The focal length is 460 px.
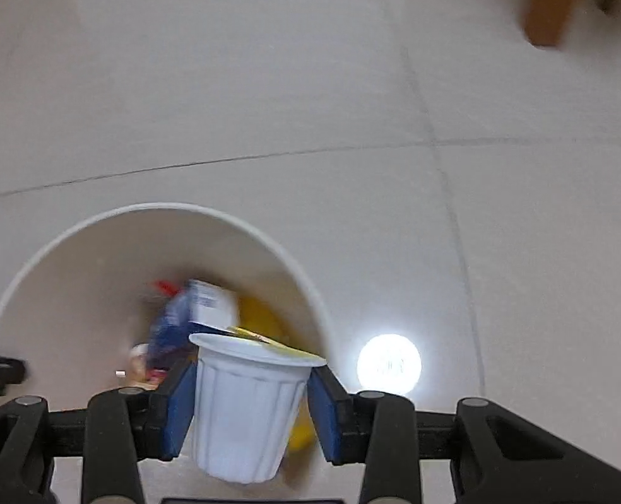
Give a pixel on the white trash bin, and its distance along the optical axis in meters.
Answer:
(66, 268), 0.316 meters

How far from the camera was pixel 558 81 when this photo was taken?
70.1 cm

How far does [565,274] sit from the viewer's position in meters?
0.566

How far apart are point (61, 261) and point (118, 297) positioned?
0.081 metres

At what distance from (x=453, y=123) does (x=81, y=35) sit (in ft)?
2.381

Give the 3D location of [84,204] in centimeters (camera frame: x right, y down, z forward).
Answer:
(-32.7, -7.2, 63.0)

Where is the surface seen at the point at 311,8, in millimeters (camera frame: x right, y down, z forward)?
(12, -446, 782)

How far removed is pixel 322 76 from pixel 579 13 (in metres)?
0.608

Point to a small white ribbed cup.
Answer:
(247,410)

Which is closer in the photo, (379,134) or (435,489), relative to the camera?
(435,489)

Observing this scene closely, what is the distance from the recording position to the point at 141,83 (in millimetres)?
724

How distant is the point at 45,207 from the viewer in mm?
632

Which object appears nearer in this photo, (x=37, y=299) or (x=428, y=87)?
(x=37, y=299)

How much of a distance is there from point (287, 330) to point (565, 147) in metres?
0.545

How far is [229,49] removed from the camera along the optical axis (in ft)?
2.445

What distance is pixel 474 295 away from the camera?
1.840 feet

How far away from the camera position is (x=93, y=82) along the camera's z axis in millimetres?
735

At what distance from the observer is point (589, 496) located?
0.183 ft

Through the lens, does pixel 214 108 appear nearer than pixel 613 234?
No
